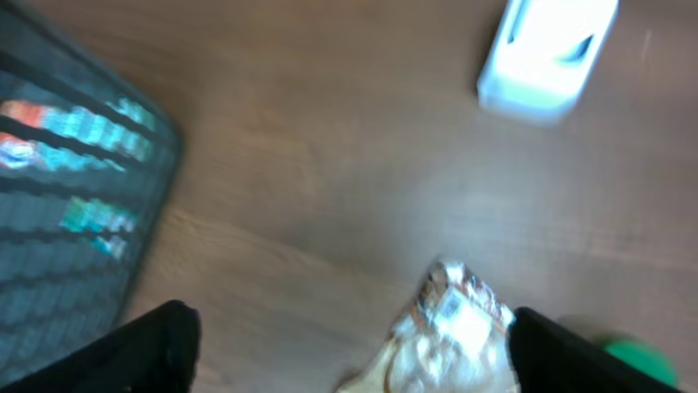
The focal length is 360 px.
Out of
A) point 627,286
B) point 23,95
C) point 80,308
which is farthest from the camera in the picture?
point 627,286

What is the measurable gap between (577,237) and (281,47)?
409mm

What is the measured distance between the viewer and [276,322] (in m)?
0.404

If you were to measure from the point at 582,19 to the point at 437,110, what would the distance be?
0.516 feet

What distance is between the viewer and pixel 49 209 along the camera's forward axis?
27.0cm

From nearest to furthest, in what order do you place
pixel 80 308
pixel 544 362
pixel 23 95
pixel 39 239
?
pixel 544 362 < pixel 23 95 < pixel 39 239 < pixel 80 308

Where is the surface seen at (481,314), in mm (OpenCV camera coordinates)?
(128, 115, 346)

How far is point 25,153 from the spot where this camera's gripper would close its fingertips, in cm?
27.0

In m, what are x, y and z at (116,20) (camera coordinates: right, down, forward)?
(-0.322, -0.243, 0.481)

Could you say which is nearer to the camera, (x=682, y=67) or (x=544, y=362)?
(x=544, y=362)

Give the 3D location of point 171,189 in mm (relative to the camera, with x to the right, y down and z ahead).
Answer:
(-223, -10, 440)

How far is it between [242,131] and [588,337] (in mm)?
448

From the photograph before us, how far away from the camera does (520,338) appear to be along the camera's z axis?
0.296 ft

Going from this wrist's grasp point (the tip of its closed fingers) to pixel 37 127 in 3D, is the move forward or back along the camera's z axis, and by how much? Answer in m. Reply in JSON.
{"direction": "forward", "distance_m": 0.145}

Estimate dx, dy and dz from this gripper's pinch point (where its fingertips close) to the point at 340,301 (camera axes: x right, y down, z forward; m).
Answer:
(-0.010, 0.083, 0.303)

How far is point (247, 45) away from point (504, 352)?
17.99 inches

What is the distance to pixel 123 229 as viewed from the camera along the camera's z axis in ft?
1.215

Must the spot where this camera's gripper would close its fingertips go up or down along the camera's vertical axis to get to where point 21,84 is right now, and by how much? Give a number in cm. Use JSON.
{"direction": "up", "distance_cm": 10.5}

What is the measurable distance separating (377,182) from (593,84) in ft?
0.873

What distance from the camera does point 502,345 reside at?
13.25 inches

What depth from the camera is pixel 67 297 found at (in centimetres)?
31.9

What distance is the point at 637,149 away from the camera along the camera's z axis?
1.246ft

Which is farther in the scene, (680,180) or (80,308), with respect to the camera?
(680,180)

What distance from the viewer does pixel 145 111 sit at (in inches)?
13.91

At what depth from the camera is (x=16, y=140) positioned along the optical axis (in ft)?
0.753

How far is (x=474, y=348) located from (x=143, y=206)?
0.380 meters

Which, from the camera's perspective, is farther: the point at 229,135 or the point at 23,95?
the point at 229,135
